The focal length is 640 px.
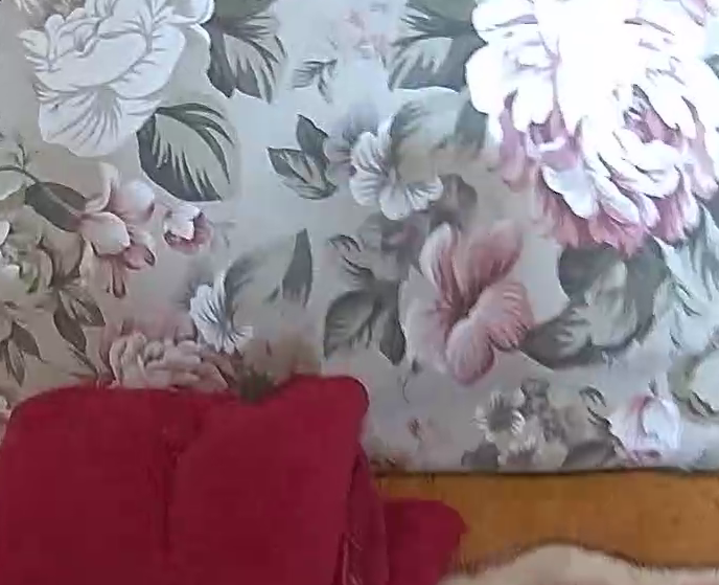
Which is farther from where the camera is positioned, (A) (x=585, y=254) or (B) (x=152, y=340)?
(B) (x=152, y=340)

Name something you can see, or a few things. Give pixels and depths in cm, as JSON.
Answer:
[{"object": "floral bedspread", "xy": [170, 77], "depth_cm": 28.4}]

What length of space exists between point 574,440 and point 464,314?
3.07 inches

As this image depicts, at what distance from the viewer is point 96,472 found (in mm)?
236

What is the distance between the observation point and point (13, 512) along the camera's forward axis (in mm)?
221

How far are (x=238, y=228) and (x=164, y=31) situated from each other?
10.4 centimetres

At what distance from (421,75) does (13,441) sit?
0.808ft

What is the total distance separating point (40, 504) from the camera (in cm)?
22.4

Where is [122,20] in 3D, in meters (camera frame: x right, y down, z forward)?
(-0.100, -0.139, 0.283)

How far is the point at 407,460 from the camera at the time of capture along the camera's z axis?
30.2cm

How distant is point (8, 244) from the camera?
296 mm

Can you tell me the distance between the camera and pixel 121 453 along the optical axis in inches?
9.63

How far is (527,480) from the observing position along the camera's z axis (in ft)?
0.956

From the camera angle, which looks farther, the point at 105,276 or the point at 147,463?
the point at 105,276

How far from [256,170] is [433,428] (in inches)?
5.50

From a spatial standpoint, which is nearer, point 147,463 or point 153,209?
point 147,463

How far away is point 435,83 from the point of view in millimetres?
271

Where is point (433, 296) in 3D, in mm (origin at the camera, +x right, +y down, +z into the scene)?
(32, 1, 278)
